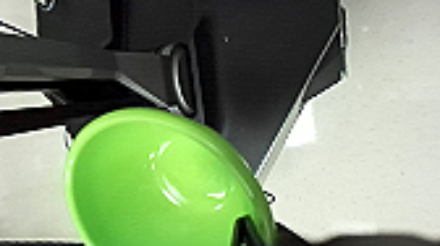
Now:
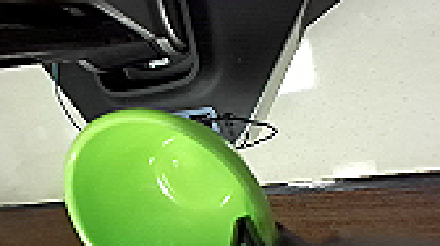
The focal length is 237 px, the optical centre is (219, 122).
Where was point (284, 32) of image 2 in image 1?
[285, 110]
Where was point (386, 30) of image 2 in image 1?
[381, 106]
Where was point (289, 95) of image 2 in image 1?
[288, 157]
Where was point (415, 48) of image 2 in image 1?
[409, 125]
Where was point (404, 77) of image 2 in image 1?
[401, 151]
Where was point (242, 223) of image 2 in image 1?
on the gripper
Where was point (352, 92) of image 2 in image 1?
[350, 161]
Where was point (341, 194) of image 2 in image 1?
out of view
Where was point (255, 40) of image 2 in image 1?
[258, 114]
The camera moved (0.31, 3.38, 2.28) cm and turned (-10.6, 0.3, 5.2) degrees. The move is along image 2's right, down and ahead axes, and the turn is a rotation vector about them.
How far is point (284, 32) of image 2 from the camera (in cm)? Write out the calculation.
Same point in image 1: (285, 110)
Lens distortion: small
With the camera's turn undone = (285, 110) rotated by (10.6, -0.3, -5.2) degrees = (282, 59)
Shift in y = 59 - 32 = 27 px
Pixels from centre = 59 - 122 = -63 px
Depth = (focal length * move down - pixels from centre * move ahead) / shift = (237 * 3.38 - (-63) * 2.28) / 27 = (801.06 - (-143.64)) / 27 = 944.7 / 27 = 35.0 cm
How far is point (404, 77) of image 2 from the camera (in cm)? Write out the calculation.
Same point in image 1: (401, 151)
Lens distortion: small
With the camera's turn undone = (401, 151) rotated by (10.6, -0.3, -5.2) degrees = (399, 91)
Shift in y = 91 - 77 = 14 px
Pixels from centre = 91 - 122 = -31 px
Depth = (focal length * move down - pixels from centre * move ahead) / shift = (237 * 3.38 - (-31) * 2.28) / 14 = (801.06 - (-70.68)) / 14 = 871.74 / 14 = 62.3 cm
